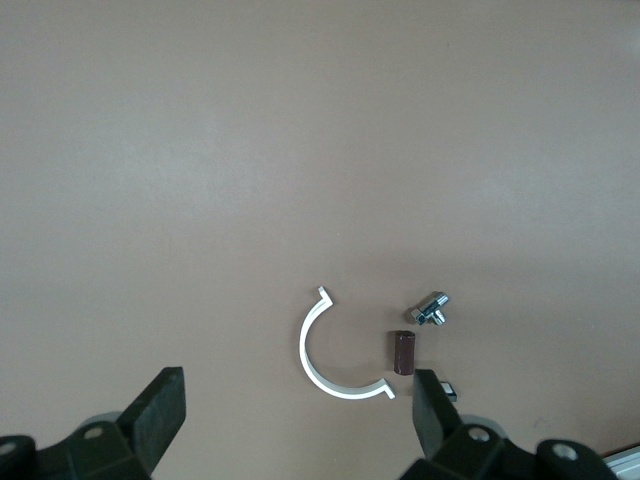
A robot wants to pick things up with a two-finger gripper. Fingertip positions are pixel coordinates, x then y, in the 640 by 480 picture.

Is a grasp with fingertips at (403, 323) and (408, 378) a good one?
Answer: Yes

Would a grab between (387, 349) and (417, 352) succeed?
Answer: Yes

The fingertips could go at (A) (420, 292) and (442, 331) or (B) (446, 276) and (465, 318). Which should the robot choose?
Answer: A

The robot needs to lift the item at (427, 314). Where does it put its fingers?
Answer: [[422, 295], [442, 327]]

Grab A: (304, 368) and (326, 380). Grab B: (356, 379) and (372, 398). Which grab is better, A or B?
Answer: B

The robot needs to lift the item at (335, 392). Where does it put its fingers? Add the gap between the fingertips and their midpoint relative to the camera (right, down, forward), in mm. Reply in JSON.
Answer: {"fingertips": [[303, 374], [320, 363]], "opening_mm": 31, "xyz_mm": [-17, 191, 593]}

